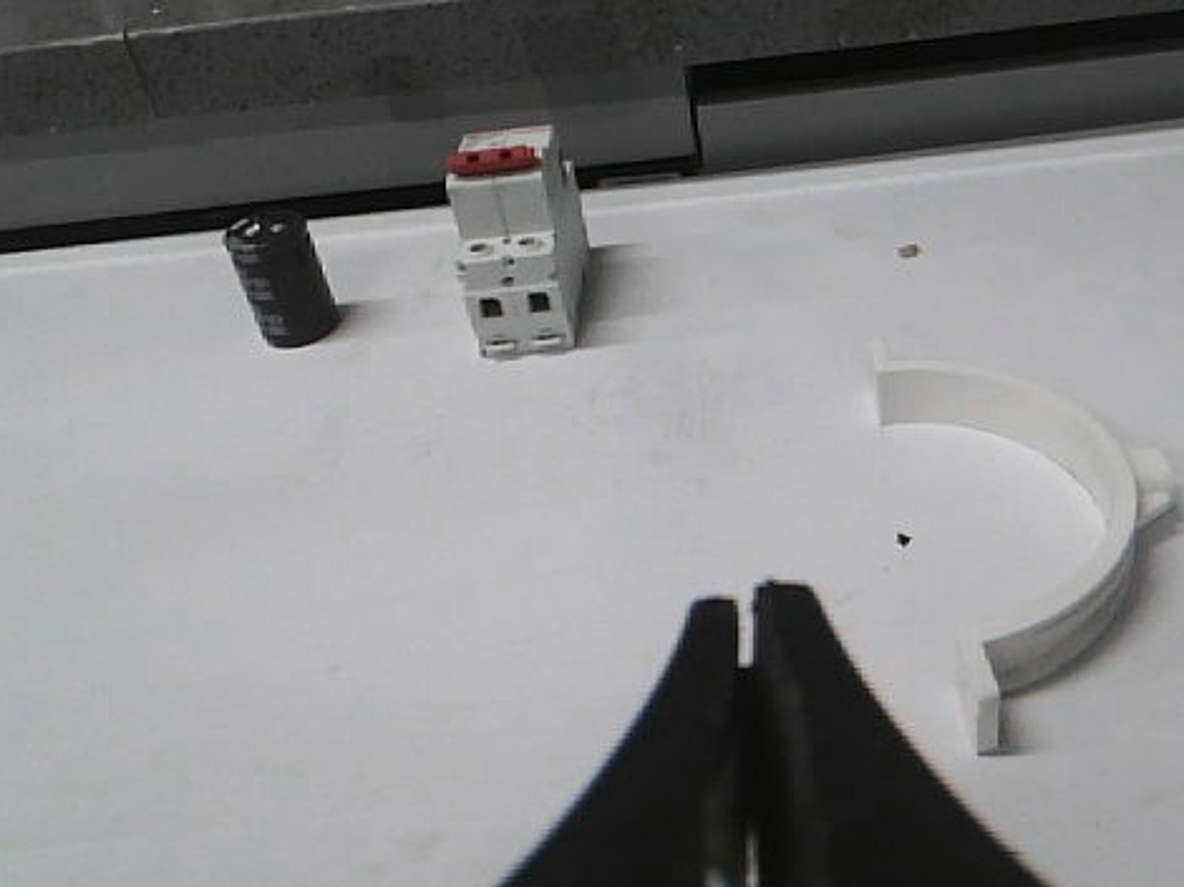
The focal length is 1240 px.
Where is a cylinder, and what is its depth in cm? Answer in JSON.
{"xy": [268, 245], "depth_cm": 46.1}
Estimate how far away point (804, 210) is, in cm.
53.7
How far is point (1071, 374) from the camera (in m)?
0.417
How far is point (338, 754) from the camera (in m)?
0.317
